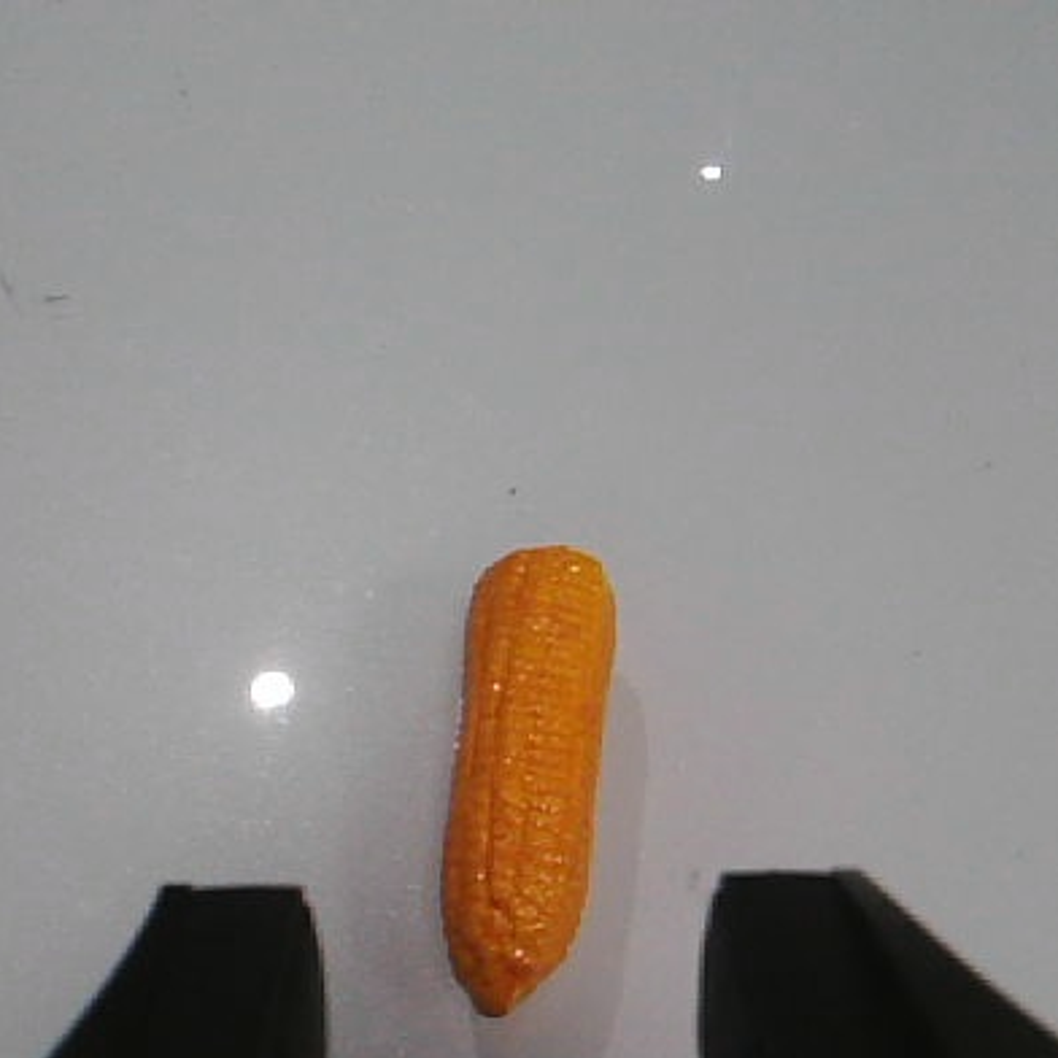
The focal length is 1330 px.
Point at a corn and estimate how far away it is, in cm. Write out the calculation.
Position in the image: (538, 641)
Endpoints: (502, 1014), (549, 549)
Apparent size = sqrt((549 - 502)^2 + (1014 - 549)^2) = 467 px
True size: about 13.1 cm
Depth = focal length * true size / apparent size = 1330 * 13.1 / 467 = 37.3 cm
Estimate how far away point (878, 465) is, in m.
0.460
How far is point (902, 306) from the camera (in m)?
0.504
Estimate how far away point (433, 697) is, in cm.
41.1
